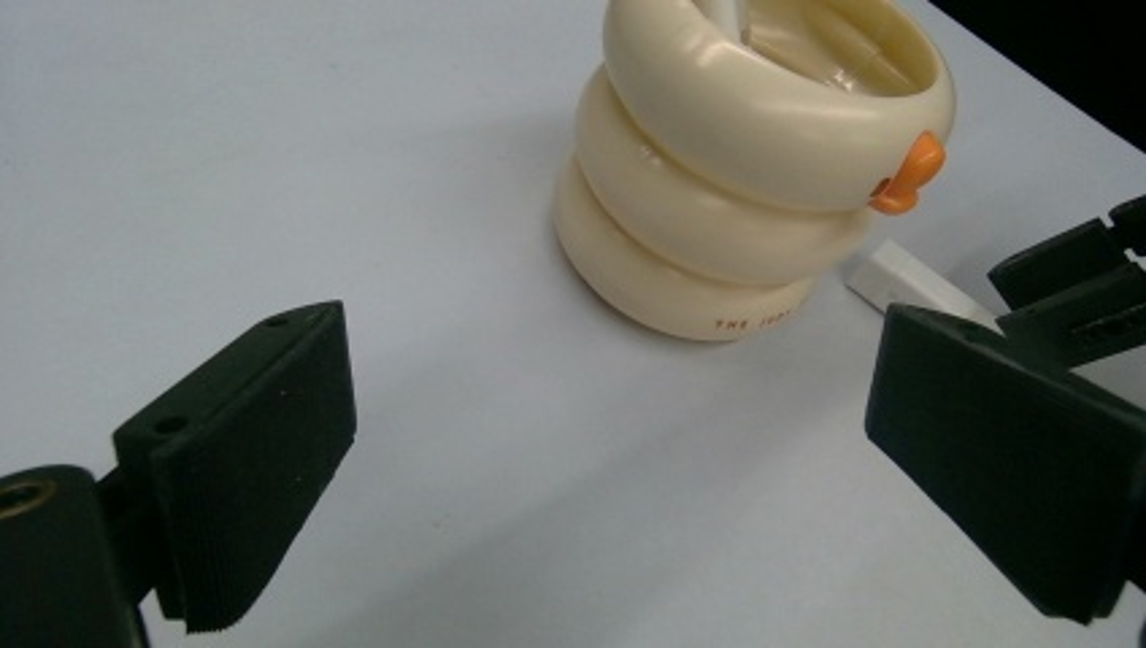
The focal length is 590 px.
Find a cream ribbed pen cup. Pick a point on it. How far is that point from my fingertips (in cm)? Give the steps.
Where the fingertips would meet: pixel (625, 334), depth ~ 11.2 cm
Cream ribbed pen cup: pixel (766, 106), depth ~ 13.8 cm
Forward = object depth - fingertip depth = 13.8 - 11.2 = 2.6 cm
Right of the fingertips ~ 3.6 cm
Down from the fingertips ~ -5.3 cm
Total distance = sqrt(forward**2 + right**2 + down**2) = sqrt(2.6**2 + 3.6**2 + (-5.3)**2) = 6.9 cm
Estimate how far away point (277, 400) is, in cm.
7.4
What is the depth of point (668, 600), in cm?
16.0
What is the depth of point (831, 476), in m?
0.195
